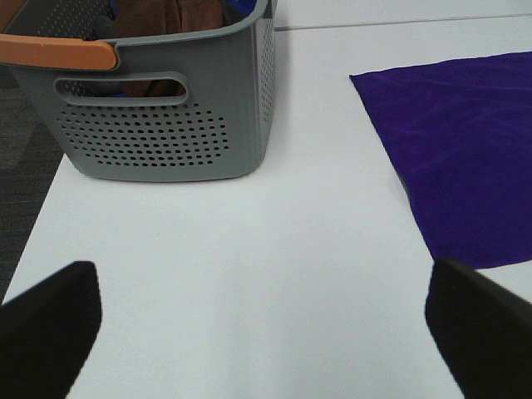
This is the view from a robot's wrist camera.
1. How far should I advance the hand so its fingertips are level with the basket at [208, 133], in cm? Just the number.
30.3
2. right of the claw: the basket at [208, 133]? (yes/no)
No
